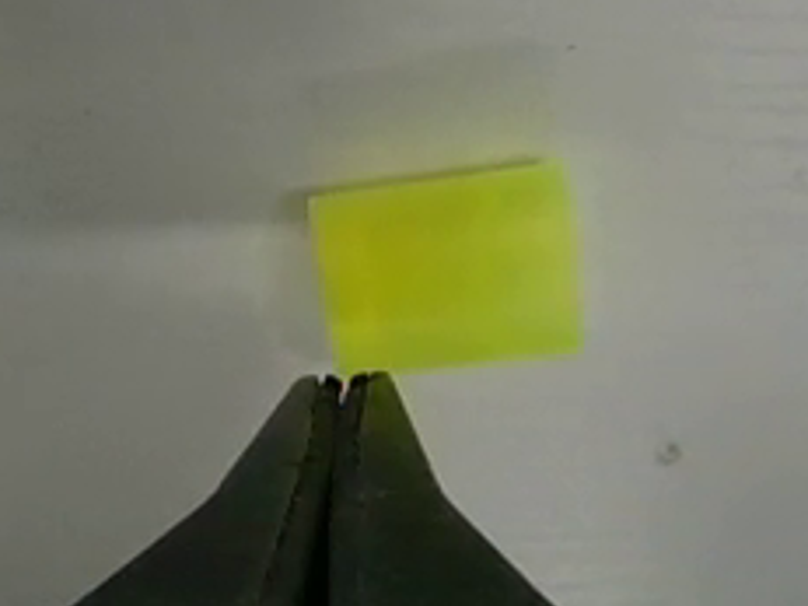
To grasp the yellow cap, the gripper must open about 0.032 meters.
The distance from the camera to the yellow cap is 0.171 meters.
